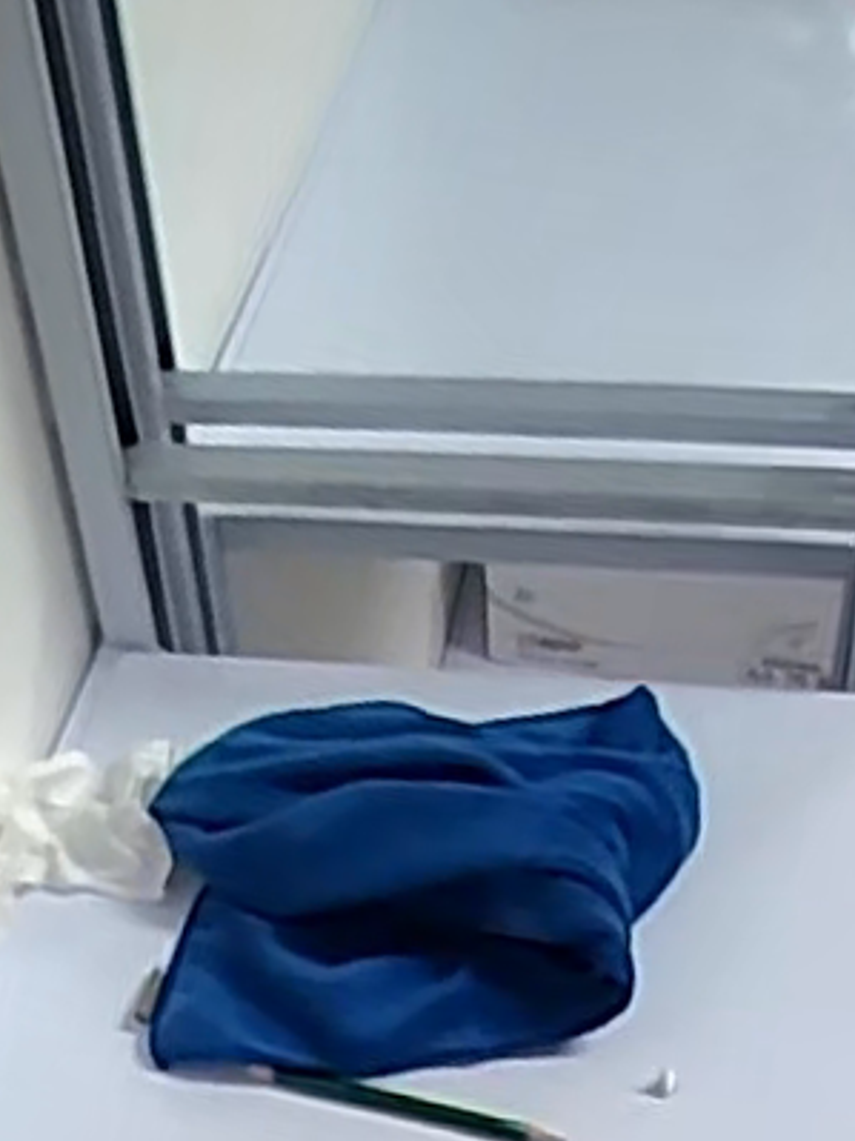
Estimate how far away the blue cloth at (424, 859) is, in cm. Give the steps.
Edges: (150, 815), (700, 815)
True size ~ 23.4 cm
Apparent size = 700 - 150 = 550 px
Focal length ~ 1880 px
Depth = focal length * true size / apparent size = 1880 * 23.4 / 550 = 80.0 cm
